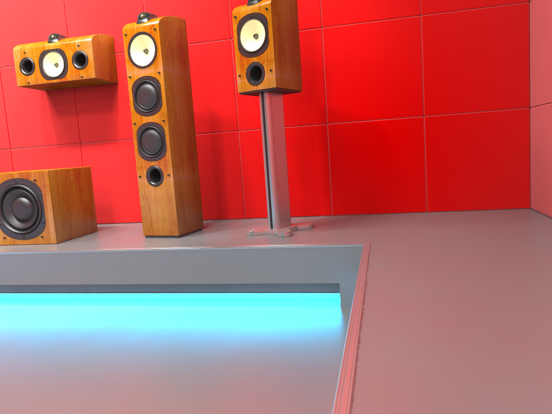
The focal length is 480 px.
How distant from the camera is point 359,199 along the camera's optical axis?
2.59 meters

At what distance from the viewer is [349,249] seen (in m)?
1.84

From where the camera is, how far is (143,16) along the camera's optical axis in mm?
2178

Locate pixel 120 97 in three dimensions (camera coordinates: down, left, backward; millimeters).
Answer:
(-641, 914, -2809)

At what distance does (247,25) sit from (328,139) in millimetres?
782

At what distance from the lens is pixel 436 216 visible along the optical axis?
2370mm

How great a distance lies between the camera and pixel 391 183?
100.0 inches

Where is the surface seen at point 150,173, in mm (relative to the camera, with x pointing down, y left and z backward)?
(-160, 597, -2269)

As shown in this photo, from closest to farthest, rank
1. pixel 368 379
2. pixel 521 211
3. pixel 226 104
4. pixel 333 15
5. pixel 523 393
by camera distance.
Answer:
1. pixel 523 393
2. pixel 368 379
3. pixel 521 211
4. pixel 333 15
5. pixel 226 104

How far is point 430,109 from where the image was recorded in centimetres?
245

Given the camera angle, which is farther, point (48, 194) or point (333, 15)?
point (333, 15)

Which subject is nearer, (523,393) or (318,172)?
(523,393)

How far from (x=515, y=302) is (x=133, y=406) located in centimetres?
97

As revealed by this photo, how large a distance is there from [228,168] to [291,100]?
1.71 ft

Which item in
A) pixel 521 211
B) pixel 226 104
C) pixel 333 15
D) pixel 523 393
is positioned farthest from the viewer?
pixel 226 104

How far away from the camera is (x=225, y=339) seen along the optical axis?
1.63 meters

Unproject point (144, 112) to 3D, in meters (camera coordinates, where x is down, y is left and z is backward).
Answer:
(-0.44, 0.61, -2.23)

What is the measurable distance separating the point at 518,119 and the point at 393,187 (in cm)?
68

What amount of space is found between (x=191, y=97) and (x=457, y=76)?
1337 mm

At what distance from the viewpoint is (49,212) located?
2.30 meters

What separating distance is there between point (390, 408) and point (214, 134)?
220cm

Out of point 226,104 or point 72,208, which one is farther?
point 226,104

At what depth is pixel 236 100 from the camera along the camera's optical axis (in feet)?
8.73
